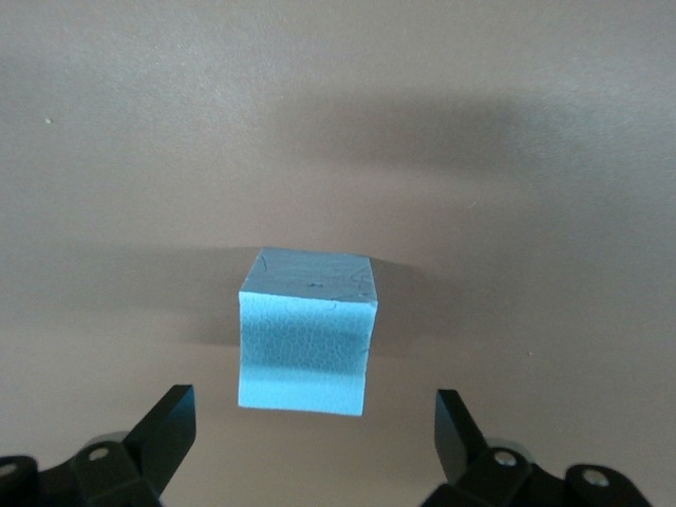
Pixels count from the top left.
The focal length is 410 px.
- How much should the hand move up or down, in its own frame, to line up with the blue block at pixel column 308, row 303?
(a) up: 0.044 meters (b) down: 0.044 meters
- a
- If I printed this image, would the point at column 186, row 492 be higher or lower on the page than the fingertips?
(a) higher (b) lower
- b
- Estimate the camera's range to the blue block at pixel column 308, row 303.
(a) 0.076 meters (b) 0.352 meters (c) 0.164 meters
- c
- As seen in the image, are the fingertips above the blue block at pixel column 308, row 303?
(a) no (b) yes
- a
